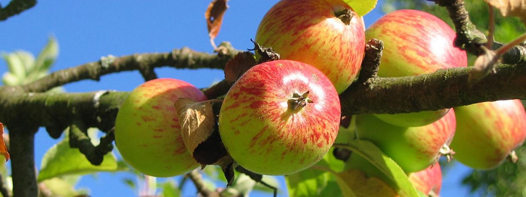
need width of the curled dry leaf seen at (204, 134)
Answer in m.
Approx. 0.020 m
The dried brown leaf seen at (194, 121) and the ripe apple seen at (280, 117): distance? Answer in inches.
Approx. 2.4 in
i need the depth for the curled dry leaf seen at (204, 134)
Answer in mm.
Approx. 460 mm
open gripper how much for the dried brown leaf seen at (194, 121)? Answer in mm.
Approx. 20 mm
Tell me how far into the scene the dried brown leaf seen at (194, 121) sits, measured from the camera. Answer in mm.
Approx. 464 mm
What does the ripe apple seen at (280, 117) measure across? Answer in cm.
Approx. 6.5 cm
